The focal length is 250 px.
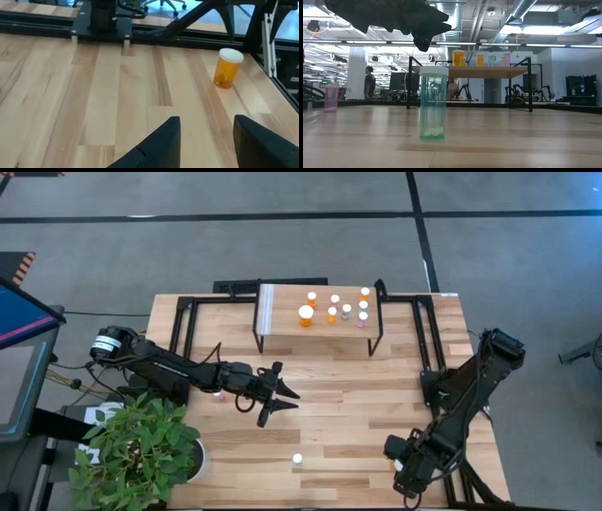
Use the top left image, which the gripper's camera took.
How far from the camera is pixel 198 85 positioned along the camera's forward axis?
1.494 feet

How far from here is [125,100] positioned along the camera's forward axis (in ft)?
1.30

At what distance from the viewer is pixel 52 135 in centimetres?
32.7

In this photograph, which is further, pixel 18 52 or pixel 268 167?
pixel 18 52

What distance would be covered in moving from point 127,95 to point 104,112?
0.05m

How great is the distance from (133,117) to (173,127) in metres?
0.28

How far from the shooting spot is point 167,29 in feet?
1.85

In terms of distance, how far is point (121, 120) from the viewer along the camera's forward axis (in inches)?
14.13

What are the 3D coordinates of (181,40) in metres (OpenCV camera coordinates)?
(0.077, -0.103, 0.573)

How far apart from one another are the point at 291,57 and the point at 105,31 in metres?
0.48

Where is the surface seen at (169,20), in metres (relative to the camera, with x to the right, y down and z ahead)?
(0.059, -0.184, 0.702)

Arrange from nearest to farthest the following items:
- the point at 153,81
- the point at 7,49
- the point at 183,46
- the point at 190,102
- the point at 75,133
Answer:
the point at 75,133, the point at 190,102, the point at 153,81, the point at 7,49, the point at 183,46

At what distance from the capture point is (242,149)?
0.09m

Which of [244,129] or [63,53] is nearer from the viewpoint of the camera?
[244,129]

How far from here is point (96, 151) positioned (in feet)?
1.02

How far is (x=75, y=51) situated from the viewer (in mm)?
506

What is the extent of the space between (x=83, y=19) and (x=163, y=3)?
2730 mm

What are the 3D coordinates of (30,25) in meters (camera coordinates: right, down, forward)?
(-0.244, -0.121, 0.546)

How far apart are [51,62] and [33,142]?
0.19m

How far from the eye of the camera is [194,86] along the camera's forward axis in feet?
1.48

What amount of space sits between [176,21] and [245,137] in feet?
1.63

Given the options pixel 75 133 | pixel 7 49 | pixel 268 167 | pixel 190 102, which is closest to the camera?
pixel 268 167

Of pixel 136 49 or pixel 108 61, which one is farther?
pixel 136 49
